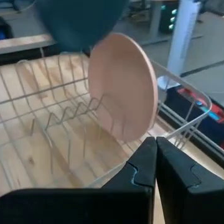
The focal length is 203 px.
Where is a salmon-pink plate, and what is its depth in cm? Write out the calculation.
Position in the image: (124, 87)
Edges: (117, 33), (129, 142)
Apparent span = sqrt((129 - 117)^2 + (142 - 33)^2) = 110 px
Physical span ≈ 18.9 cm
Distance from the camera = focal length * physical span / apparent span = 203 * 18.9 / 110 = 34.9 cm
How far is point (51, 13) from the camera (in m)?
0.253
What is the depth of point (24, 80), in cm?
52.9
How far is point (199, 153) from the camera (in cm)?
40.8
